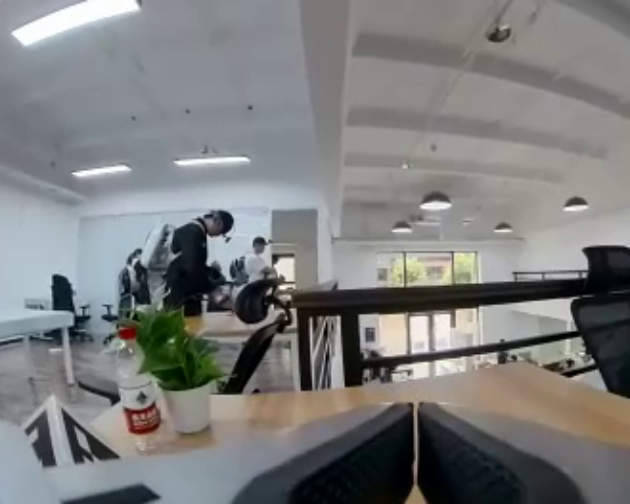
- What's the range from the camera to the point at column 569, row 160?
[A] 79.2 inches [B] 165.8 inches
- B
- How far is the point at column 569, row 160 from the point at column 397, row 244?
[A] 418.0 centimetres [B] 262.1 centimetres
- A
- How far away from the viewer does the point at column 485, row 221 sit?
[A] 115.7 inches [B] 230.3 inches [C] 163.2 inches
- B
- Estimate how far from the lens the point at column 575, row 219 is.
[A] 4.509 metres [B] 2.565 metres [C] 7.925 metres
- A
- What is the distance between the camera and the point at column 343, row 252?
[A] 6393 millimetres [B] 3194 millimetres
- A
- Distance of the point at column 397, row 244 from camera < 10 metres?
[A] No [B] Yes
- B
